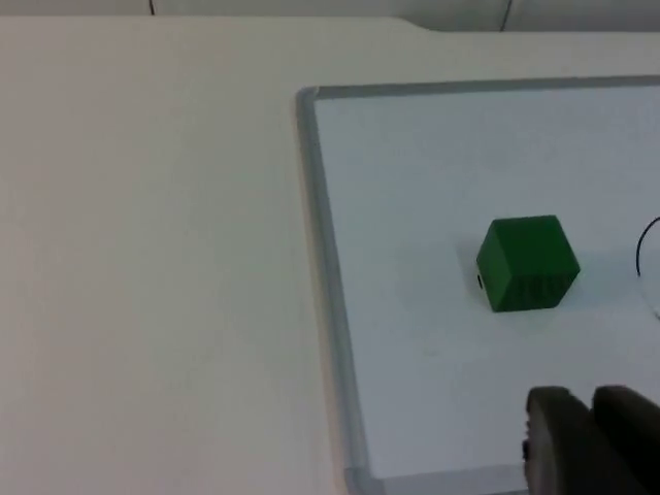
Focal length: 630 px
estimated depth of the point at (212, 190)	0.531 m
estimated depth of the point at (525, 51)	0.686 m
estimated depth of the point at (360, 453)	0.399 m
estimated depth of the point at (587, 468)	0.087 m
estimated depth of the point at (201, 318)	0.453 m
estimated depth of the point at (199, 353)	0.436 m
